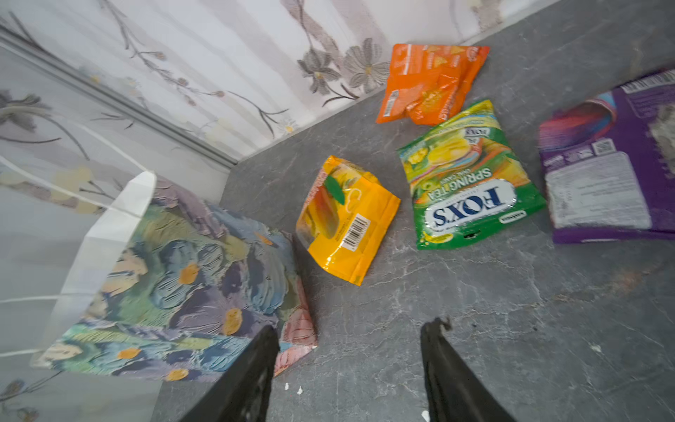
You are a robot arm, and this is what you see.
Work out how far the gripper fingertips are from the orange packet at pixel 350,208. Measure in centimetres. Number only. -> 24.7
Left or right of the claw is the orange snack at pixel 432,72? -> right
In the wrist-mounted camera's picture, how far above or below the tool's aim does the orange snack at pixel 432,72 appear, in centimetres? Number only. Use signs: + is up. -> +9.4
How far apart sideways are the gripper tips and the green packet at pixel 474,192, and in what direction, in centimetres? Number only. Count right as positive. -> +14.6
Along the approach vector, what's the offset from the TCP to the green packet at pixel 474,192, in centimetres? Number only. -> 18.5
How far must you still advance to be level with the orange snack at pixel 432,72, in centimetres? Number only. -> 33.9
